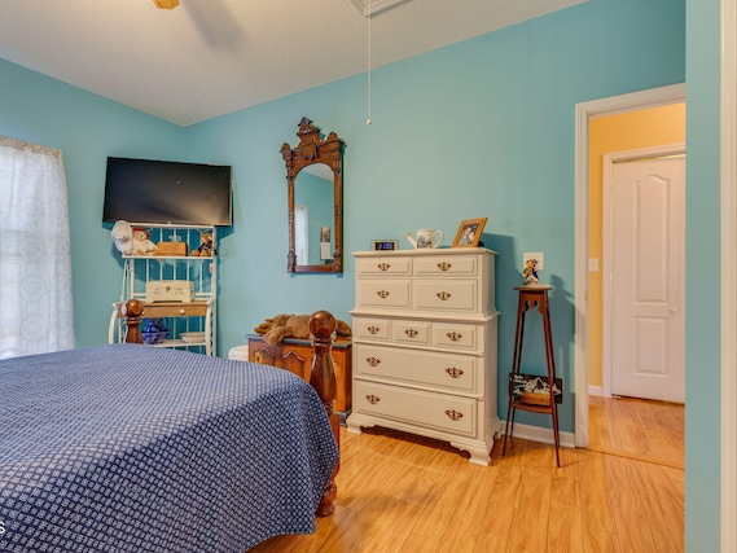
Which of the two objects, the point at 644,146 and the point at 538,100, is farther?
the point at 644,146

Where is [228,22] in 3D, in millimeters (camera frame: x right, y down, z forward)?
(-915, -1650, 2309)

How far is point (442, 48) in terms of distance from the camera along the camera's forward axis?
105 inches

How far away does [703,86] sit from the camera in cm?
96

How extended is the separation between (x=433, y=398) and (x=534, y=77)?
2.16 m

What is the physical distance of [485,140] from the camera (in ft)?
8.35

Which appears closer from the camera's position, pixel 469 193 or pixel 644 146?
pixel 469 193

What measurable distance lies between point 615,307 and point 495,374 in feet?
5.52

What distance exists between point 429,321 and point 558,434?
106cm

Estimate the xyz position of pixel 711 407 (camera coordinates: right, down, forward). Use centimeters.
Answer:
(83, 32, 93)

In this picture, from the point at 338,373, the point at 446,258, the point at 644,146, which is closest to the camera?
the point at 446,258

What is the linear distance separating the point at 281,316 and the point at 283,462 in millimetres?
1884

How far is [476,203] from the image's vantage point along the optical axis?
2.57 meters

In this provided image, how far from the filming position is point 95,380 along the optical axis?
1.21 m

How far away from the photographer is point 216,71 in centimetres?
289

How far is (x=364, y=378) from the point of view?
8.05ft

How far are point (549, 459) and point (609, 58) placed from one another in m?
2.39

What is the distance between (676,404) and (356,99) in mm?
3671

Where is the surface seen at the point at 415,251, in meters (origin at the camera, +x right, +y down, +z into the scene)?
(0.29, -0.15, 2.28)

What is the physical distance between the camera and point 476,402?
6.92ft

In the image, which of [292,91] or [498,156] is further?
[292,91]

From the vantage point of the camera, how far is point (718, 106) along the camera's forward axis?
3.02 feet

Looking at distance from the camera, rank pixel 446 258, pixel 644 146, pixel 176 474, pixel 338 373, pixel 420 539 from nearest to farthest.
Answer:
pixel 176 474 → pixel 420 539 → pixel 446 258 → pixel 338 373 → pixel 644 146
